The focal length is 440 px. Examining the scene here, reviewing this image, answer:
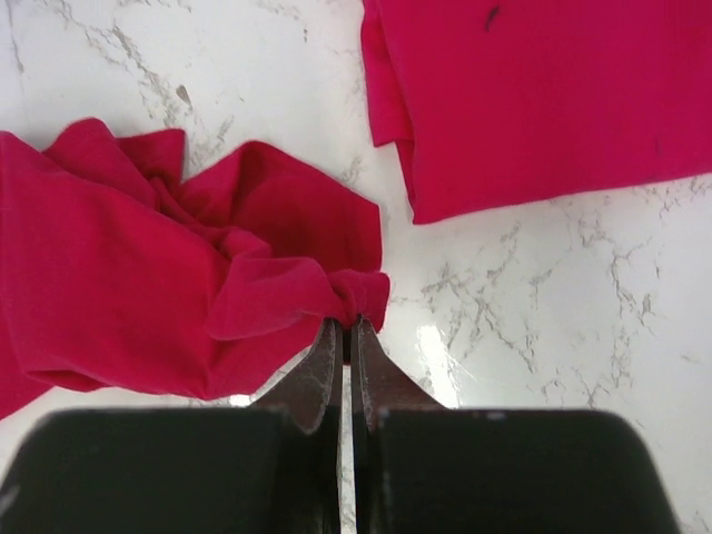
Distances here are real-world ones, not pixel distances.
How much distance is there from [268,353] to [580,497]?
227 mm

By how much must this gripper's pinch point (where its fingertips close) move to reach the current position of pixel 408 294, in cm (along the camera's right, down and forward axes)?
(3.7, -0.4, 12.7)

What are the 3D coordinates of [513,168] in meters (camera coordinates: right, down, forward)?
(0.092, -0.057, 0.250)

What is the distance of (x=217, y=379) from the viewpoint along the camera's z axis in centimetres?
24.1

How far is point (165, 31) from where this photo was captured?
30.1cm

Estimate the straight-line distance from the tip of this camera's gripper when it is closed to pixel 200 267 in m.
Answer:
0.125

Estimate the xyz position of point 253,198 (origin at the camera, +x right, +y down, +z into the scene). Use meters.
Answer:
(-0.064, -0.044, 0.274)

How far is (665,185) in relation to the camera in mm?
272

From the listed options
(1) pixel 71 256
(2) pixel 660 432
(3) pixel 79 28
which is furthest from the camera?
(3) pixel 79 28

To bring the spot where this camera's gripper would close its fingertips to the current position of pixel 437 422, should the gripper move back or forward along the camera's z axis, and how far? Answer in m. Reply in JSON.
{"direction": "back", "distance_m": 0.116}

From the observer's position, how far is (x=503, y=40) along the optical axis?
0.831ft

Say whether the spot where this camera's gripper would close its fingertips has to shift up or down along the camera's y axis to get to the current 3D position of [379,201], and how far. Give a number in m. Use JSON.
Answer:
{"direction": "up", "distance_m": 0.064}

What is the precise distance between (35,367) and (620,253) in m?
0.352

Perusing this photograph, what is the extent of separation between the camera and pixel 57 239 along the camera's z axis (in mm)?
237

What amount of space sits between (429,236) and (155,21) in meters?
0.243

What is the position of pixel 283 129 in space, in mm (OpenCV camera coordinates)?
(-47, -92, 289)

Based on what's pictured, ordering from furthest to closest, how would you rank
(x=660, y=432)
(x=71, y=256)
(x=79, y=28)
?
(x=79, y=28) > (x=660, y=432) > (x=71, y=256)

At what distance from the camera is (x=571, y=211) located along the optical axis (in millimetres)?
274

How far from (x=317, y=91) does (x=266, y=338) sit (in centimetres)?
16.6

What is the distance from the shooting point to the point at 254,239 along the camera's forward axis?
0.240 meters

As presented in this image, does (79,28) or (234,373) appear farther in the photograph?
(79,28)

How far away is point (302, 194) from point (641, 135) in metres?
0.203

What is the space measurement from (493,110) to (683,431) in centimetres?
22.4

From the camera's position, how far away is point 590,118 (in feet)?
0.818

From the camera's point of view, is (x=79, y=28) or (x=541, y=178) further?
(x=79, y=28)

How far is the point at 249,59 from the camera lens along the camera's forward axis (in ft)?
0.968

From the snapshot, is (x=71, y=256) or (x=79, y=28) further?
(x=79, y=28)
